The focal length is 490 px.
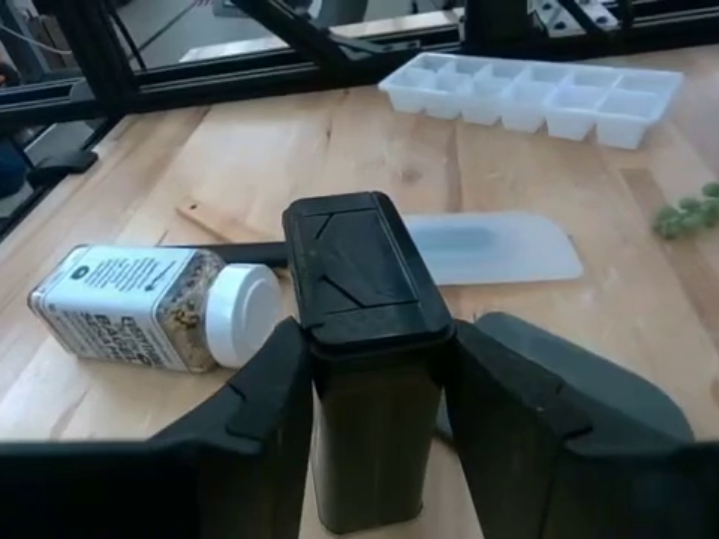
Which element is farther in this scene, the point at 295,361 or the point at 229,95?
the point at 229,95

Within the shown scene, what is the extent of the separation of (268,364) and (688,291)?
0.203 m

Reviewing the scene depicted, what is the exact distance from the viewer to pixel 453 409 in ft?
0.319

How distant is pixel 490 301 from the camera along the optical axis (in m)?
0.223

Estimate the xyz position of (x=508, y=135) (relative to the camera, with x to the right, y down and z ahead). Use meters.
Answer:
(0.099, -0.089, 0.331)

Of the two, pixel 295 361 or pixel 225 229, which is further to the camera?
pixel 225 229

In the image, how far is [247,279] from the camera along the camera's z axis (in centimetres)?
19.8

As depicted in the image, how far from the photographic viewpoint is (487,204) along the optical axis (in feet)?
0.917

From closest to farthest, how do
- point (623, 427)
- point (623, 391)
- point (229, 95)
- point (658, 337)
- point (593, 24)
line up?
point (623, 427)
point (623, 391)
point (658, 337)
point (593, 24)
point (229, 95)

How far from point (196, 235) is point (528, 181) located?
0.657 feet

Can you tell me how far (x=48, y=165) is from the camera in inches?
15.48

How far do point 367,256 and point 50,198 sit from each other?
0.353 metres

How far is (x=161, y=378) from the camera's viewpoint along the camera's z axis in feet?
0.713

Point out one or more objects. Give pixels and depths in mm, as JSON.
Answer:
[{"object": "ice cube tray", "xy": [537, 92], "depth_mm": 332}, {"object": "lid", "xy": [357, 270], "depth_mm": 107}]

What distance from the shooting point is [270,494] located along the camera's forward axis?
0.204 feet

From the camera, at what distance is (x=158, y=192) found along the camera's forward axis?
1.136 feet

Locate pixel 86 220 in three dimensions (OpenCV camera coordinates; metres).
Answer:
(-0.191, -0.034, 0.330)

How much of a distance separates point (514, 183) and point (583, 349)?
5.02 inches
